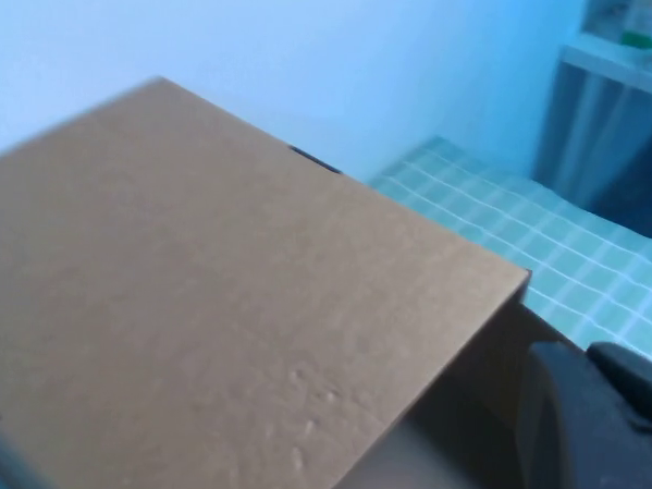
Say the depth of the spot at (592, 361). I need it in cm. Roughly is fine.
11 centimetres
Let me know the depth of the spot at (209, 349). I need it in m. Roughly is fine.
0.36 metres
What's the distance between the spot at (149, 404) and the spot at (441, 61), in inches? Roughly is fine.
27 inches
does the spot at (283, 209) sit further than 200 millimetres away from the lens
yes
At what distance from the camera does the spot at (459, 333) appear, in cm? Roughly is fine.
37 centimetres
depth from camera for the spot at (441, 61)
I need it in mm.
895 millimetres
